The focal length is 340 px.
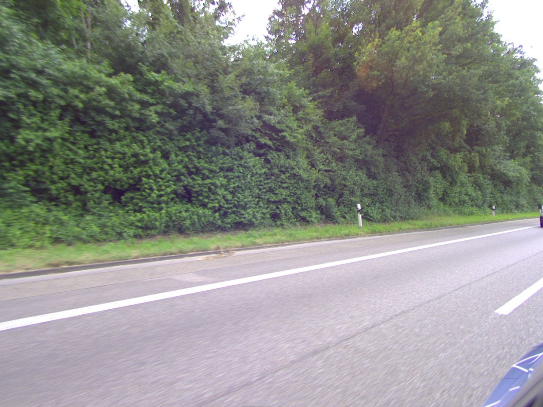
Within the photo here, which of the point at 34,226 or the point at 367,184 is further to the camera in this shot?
the point at 367,184

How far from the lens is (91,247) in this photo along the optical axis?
841cm

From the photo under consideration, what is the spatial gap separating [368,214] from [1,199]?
1714cm

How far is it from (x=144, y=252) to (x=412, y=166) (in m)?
22.9

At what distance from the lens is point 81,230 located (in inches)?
373

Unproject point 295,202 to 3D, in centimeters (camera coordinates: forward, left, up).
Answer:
(1550, -106, 2)

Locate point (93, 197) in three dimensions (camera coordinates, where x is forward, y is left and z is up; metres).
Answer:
(9.79, 5.31, 0.18)

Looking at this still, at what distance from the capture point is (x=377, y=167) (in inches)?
865

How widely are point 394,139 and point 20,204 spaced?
73.9 feet

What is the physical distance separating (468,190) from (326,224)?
69.5 ft

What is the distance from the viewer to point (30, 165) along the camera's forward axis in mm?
8822

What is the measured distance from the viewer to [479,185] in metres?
34.7

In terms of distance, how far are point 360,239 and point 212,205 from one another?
577cm

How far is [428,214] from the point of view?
25.4m

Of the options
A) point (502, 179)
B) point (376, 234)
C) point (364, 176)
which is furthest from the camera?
point (502, 179)

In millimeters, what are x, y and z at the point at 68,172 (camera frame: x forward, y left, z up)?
(9408, 5847, 860)

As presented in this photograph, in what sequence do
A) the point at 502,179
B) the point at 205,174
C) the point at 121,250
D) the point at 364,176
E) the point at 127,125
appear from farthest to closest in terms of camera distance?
the point at 502,179, the point at 364,176, the point at 205,174, the point at 127,125, the point at 121,250

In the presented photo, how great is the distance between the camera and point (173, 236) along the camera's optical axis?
1020 cm

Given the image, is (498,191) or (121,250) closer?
(121,250)

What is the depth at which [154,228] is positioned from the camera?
1070 centimetres

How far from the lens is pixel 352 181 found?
18799 millimetres

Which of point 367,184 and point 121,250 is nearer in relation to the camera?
point 121,250

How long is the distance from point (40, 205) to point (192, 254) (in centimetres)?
460
